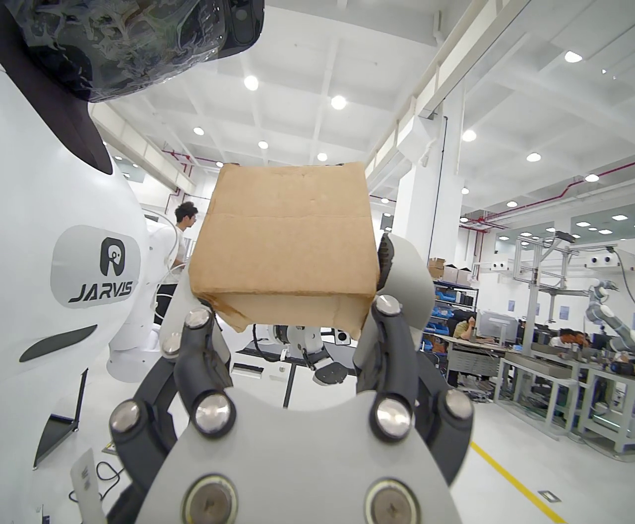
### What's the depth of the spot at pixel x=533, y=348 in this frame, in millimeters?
approximately 3229mm

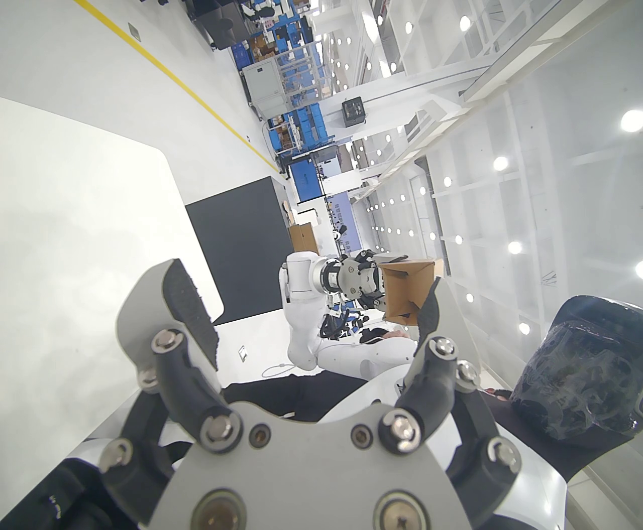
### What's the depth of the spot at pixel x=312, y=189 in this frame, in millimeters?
approximately 6732mm

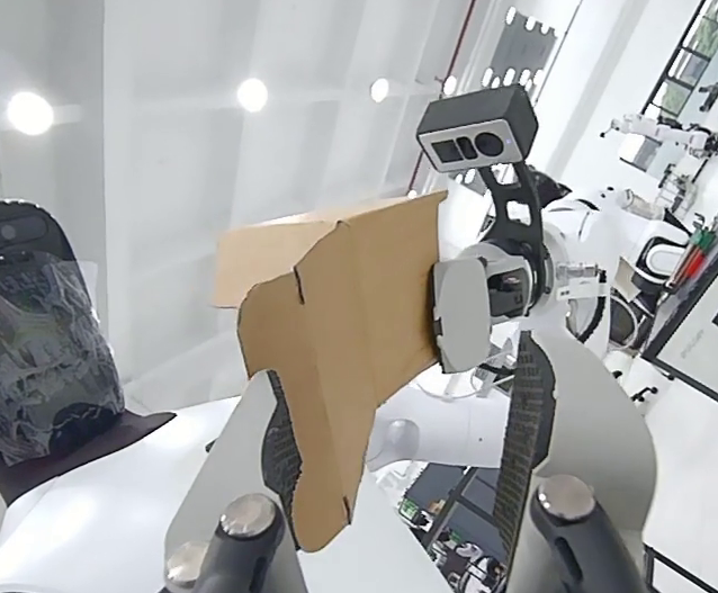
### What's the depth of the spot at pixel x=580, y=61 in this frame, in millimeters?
approximately 6717mm

